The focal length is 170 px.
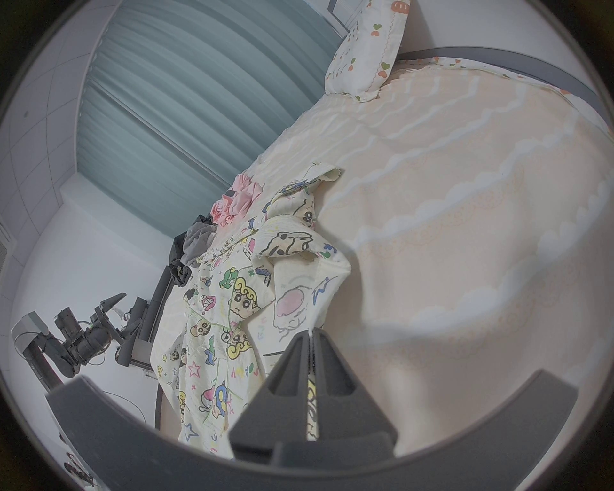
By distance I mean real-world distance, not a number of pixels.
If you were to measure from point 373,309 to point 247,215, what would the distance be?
0.393 metres

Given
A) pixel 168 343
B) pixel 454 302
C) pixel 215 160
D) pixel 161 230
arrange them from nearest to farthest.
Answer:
pixel 454 302, pixel 168 343, pixel 215 160, pixel 161 230

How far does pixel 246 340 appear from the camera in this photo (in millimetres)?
167

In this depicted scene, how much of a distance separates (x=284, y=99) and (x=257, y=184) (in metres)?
1.146

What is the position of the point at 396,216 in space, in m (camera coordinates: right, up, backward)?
(0.073, 0.023, -0.122)

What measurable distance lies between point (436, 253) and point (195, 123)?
1.875 meters

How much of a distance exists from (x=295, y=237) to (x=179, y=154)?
1989 millimetres

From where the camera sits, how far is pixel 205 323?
25.1 cm

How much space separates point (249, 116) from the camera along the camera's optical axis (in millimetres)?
1138

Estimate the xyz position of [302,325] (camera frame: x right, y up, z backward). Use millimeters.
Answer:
(-3, -61, -120)

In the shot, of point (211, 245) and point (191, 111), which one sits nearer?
point (211, 245)

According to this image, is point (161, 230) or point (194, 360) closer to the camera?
point (194, 360)

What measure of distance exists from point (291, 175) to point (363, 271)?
0.301 m

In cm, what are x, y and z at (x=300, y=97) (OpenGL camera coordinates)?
(-4.6, 118.1, -104.1)

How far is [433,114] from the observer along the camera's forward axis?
152 millimetres

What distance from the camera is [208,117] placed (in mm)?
1096

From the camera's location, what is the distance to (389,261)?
112 mm

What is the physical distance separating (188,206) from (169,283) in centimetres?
128.3

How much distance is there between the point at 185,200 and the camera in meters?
1.785

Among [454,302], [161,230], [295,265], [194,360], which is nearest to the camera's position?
[454,302]

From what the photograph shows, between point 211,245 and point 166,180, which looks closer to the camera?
point 211,245

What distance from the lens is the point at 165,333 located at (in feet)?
1.882

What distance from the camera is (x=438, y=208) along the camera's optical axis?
0.101 metres
